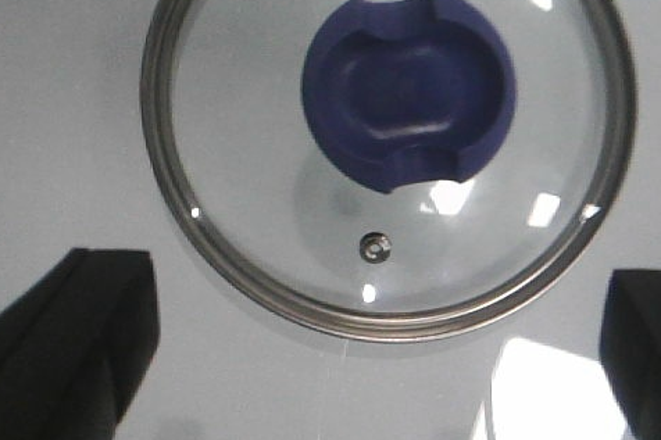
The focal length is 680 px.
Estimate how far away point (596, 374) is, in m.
0.255
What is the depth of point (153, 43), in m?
0.240
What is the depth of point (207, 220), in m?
0.244
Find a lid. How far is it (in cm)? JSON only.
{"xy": [390, 96], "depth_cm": 19.6}
